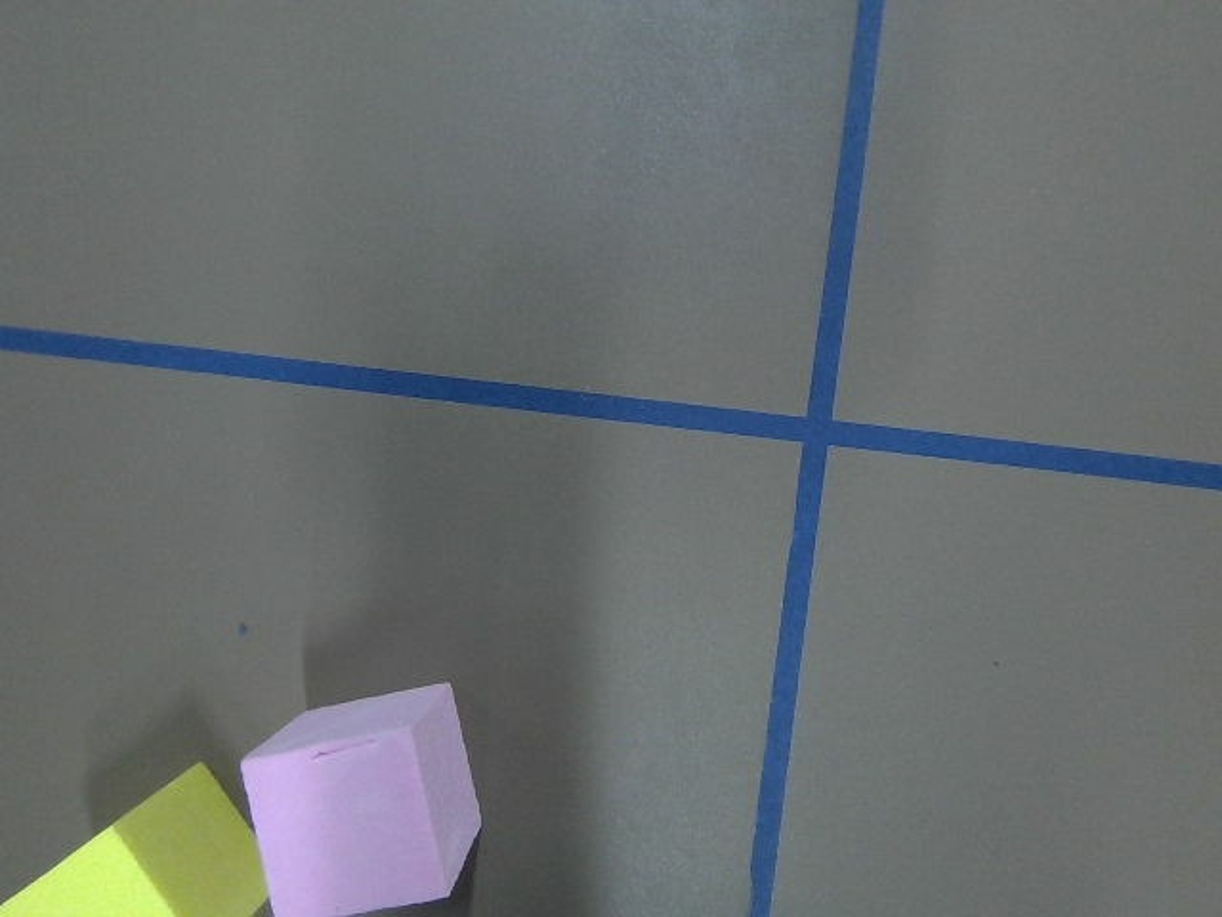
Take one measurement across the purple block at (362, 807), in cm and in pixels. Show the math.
Actual size ≈ 7.8 cm
Edge pixels: (257, 831), (469, 783)
Size in pixels = √((469 - 257)² + (831 - 783)²) = 217 px
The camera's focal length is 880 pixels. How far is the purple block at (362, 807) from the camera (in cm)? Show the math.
Depth = focal length × actual size / size in pixels = 880 × 7.8 / 217 = 31.6 cm
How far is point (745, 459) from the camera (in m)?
0.359
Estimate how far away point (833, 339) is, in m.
0.356
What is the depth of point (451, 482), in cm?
36.5
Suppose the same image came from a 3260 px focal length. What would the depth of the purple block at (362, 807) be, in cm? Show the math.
Depth = focal length × actual size / size in pixels = 3260 × 7.8 / 217 = 117.2 cm
